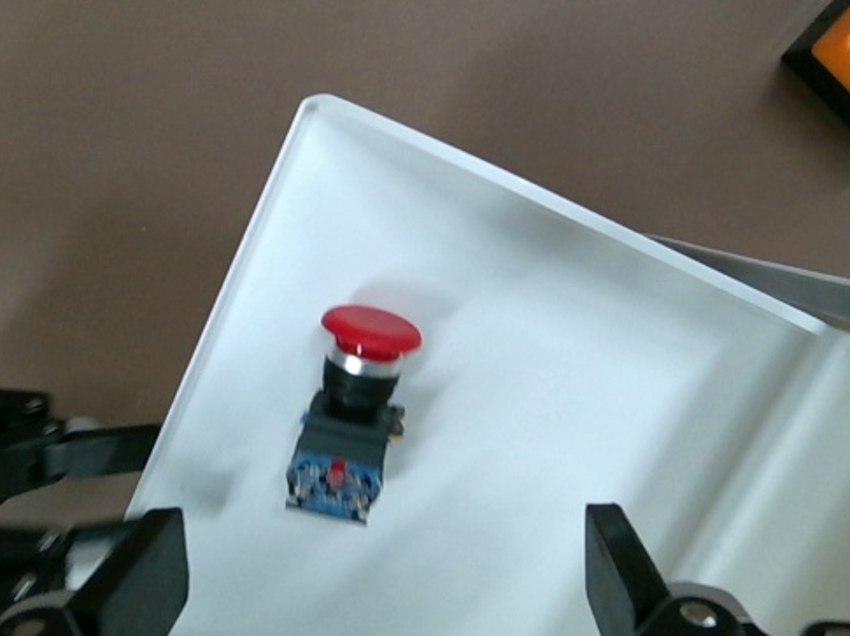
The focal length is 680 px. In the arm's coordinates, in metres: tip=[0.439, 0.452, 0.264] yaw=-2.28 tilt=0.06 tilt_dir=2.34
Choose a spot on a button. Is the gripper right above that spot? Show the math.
Button: pixel (353, 412)
Going straight down, the gripper lands at: (400, 383)
Error right in the picture ~ -0.018 m
Error up in the picture ~ -0.009 m
Picture right, in the arm's axes = (cos(yaw), sin(yaw)) = (cos(-2.28), sin(-2.28)) = (-0.651, -0.759)
Picture up, in the arm's axes = (-sin(yaw), cos(yaw)) = (0.759, -0.651)
Move = error right * picture right + error up * picture up = -0.018 * (-0.651, -0.759) + (-0.009) * (0.759, -0.651) = (0.005, 0.020) m
Target = tip + move = (0.439, 0.452) + (0.005, 0.020) = (0.444, 0.472) m
Length of the move = sqrt(0.005**2 + 0.020**2) = 0.021 m
Lined up (within 0.02 m)? 0.021 >= 0.02, so no
